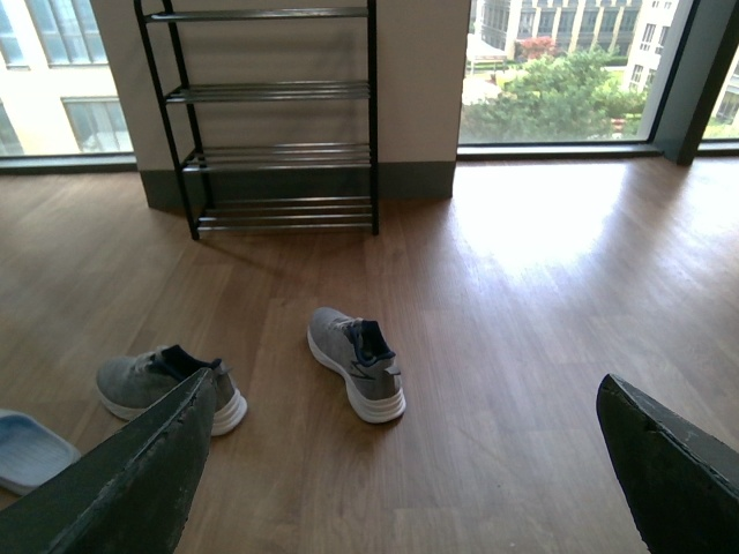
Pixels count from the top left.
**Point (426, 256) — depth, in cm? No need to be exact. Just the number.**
114

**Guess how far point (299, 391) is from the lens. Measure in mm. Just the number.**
769

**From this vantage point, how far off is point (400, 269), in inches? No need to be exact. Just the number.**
43

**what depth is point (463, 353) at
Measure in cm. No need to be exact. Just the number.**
84

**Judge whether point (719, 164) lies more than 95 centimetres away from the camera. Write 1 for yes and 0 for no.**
1

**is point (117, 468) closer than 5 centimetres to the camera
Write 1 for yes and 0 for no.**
0

